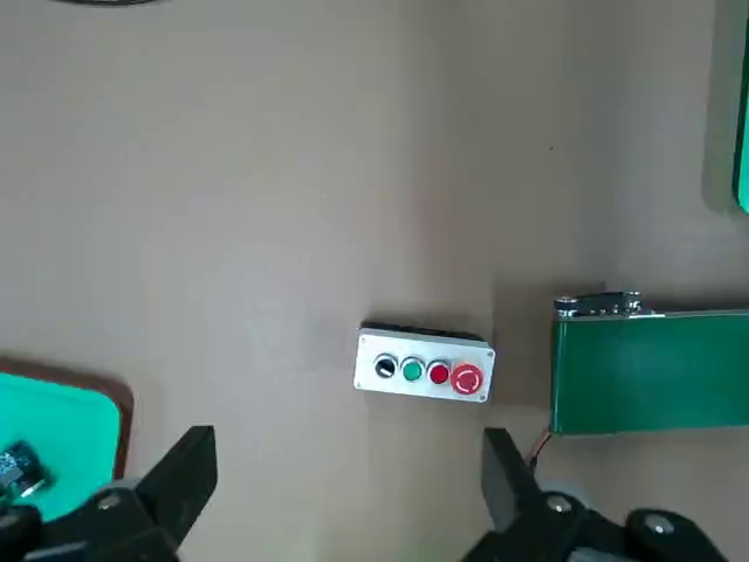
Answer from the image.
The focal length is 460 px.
| camera range to the emergency-stop button located at (x=466, y=379) | 21.6 inches. |
| range to the green button located at (x=412, y=371) from gripper tips | 16.0 inches. |
| the emergency-stop button located at (x=466, y=379) lateral position vs fingertips | 4.3 inches to the right. |
